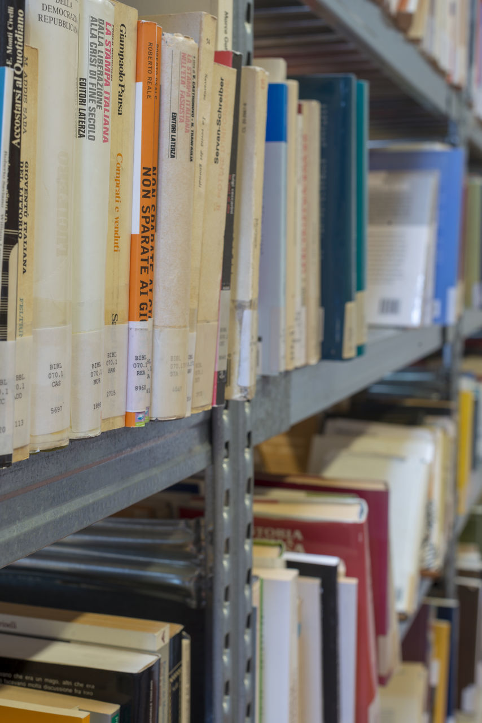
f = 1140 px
In reality, the teal book spine at (337, 209) is 2.6 cm wide.
In the real scene, the white book spine at (173, 226) and the teal book spine at (337, 209) are separated by 32.3 cm, point to point.
Between the tilted book at (25, 253) and the blue book spine at (273, 235), the one that lies farther from the camera is the blue book spine.
The true length of the teal book spine at (337, 209), not its pixel size, is 22.5 cm.
